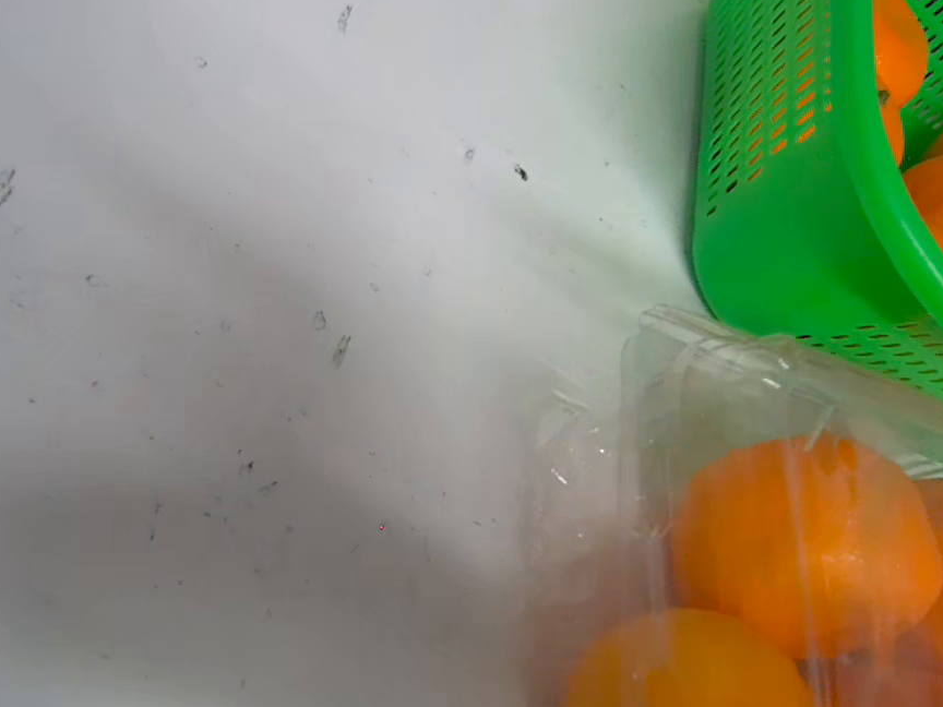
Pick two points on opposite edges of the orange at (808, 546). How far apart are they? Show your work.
Real size ~ 7.4 cm
Edges: (677, 579), (926, 517)
Apparent size = sqrt((926 - 677)**2 + (579 - 517)**2) = 257 px
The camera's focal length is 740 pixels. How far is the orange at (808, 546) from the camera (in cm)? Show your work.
Distance = focal length * real size / apparent size = 740 * 7.4 / 257 = 21.3 cm
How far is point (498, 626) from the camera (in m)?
0.220
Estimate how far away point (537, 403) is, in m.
0.253
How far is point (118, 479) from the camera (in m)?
0.181
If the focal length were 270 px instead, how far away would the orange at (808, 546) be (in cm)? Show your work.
Distance = focal length * real size / apparent size = 270 * 7.4 / 257 = 7.8 cm
